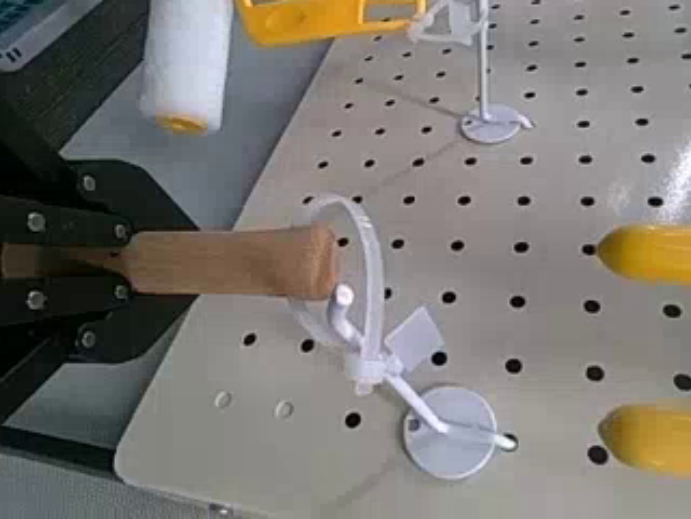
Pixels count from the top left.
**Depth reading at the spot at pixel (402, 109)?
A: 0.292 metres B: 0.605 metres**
A: 0.292 metres

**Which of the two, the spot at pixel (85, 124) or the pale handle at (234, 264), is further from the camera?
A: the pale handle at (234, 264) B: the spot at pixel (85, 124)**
B: the spot at pixel (85, 124)

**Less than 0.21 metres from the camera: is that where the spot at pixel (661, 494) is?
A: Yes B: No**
A: Yes

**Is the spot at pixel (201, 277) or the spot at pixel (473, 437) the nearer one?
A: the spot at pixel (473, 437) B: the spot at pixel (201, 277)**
B: the spot at pixel (201, 277)

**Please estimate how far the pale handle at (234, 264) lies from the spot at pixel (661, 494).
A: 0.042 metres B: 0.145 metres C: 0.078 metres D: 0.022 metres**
B: 0.145 metres

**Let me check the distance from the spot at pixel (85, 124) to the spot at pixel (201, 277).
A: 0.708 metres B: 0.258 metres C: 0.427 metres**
C: 0.427 metres

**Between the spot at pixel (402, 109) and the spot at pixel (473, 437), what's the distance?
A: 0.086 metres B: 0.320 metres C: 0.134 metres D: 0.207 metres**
D: 0.207 metres

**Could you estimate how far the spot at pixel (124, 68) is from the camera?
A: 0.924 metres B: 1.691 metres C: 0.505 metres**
C: 0.505 metres

